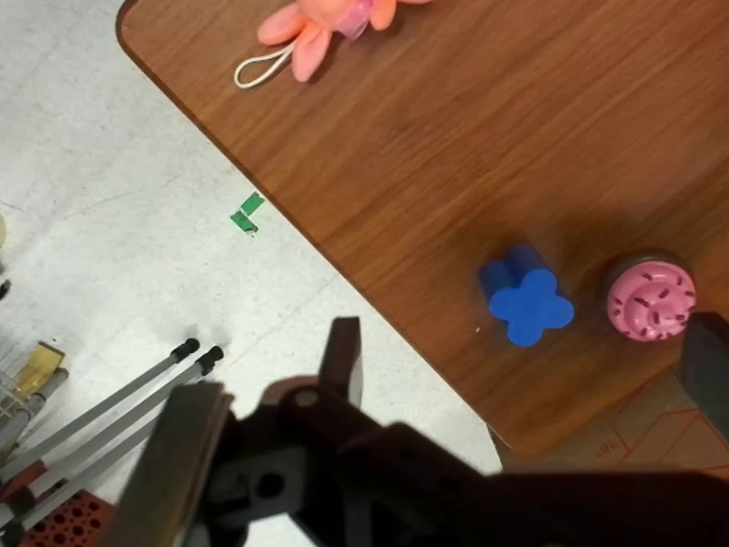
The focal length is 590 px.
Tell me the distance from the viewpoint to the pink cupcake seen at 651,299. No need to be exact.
276 mm.

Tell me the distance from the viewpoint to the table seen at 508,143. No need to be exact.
298 mm.

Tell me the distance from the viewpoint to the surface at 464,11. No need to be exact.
275 mm.

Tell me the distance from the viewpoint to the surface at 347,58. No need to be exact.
287 mm.

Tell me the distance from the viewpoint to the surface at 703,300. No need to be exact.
321 mm.

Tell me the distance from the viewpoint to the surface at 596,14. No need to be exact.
272 mm.

